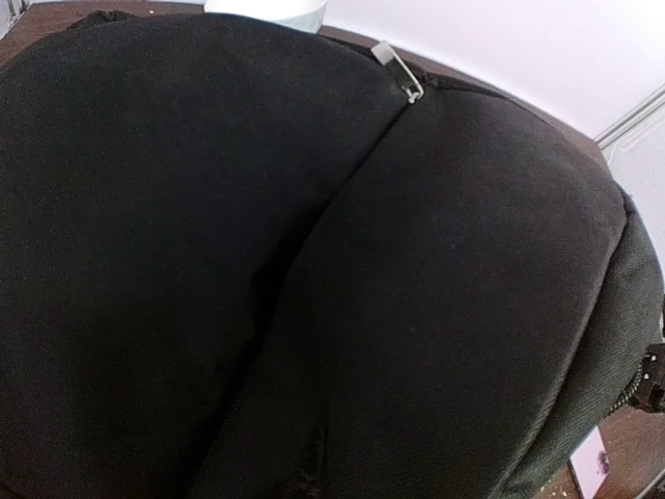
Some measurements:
the surface at (x=540, y=92) → the surface at (x=331, y=33) length: 429 millimeters
the surface at (x=597, y=74) → the surface at (x=553, y=67) length: 116 millimeters
the surface at (x=436, y=70) → the surface at (x=617, y=159) length: 563 millimeters
distance camera to the surface at (x=597, y=74): 492 millimeters
lens-to-surface at (x=331, y=33) distance: 414 millimeters
the surface at (x=436, y=70) depth from viewpoint: 470 millimeters
